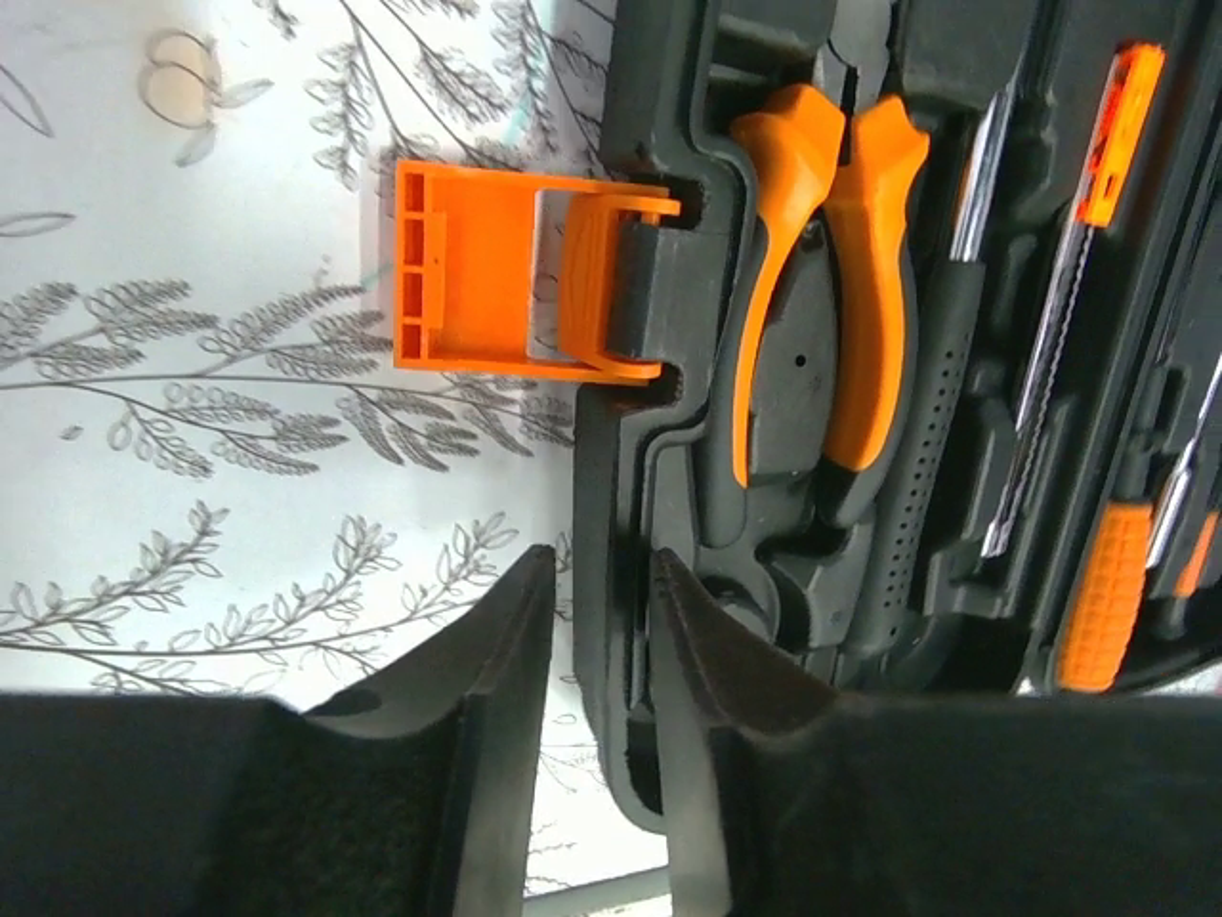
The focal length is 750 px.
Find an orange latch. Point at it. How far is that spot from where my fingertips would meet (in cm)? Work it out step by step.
Where the fingertips would meet: pixel (596, 561), depth ≈ 14.9 cm
Orange latch: pixel (497, 268), depth ≈ 13.7 cm
Ahead = object depth − fingertip depth = 13.7 − 14.9 = -1.2 cm
Right of the fingertips ≈ -1.8 cm
Down from the fingertips ≈ -5.5 cm
Straight-line distance = √(ahead² + right² + down²) = √((-1.2)² + (-1.8)² + (-5.5)²) = 5.9 cm
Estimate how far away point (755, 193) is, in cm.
12.8
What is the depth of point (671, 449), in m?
0.139
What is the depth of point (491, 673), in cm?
8.4
